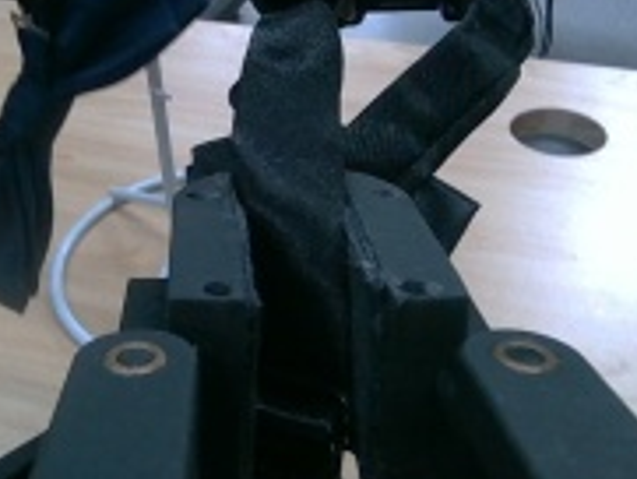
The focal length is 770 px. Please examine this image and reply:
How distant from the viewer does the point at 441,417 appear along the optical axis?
0.079 metres

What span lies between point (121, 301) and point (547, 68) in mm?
308

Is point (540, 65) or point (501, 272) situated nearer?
point (501, 272)

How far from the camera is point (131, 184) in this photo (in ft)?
1.276

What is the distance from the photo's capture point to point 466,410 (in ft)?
0.236

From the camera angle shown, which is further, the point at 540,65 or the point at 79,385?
the point at 540,65

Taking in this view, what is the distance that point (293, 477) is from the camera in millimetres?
87

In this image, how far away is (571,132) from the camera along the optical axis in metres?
0.431

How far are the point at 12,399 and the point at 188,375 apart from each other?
0.246m

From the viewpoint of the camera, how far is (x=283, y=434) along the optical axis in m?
0.087

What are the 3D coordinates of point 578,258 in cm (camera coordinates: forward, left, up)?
(35.0, -11.2, -0.8)

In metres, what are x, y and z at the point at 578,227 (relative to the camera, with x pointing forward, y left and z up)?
(0.367, -0.117, 0.006)

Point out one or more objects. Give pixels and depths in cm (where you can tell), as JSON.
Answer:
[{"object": "strap", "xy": [290, 149], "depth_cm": 9.7}, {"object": "bow tie", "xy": [43, 79]}]

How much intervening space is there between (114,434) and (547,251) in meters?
0.316

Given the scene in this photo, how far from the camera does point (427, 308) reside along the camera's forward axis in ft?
0.253

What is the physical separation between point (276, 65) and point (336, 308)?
34 mm

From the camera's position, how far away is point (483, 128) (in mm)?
433

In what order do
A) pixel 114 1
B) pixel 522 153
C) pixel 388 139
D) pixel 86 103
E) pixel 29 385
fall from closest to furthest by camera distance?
1. pixel 388 139
2. pixel 114 1
3. pixel 29 385
4. pixel 522 153
5. pixel 86 103
